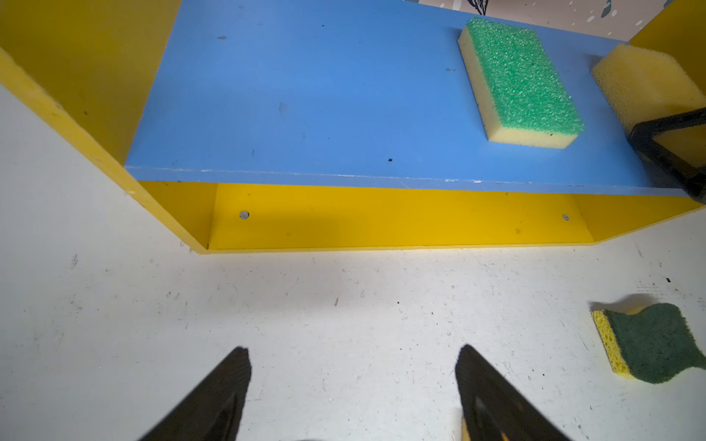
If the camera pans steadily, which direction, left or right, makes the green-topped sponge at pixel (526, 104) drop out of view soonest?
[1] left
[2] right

[1]

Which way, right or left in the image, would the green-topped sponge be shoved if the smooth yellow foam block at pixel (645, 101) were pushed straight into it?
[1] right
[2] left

[2]

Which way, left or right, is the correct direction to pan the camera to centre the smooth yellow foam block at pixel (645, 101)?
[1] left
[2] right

[2]

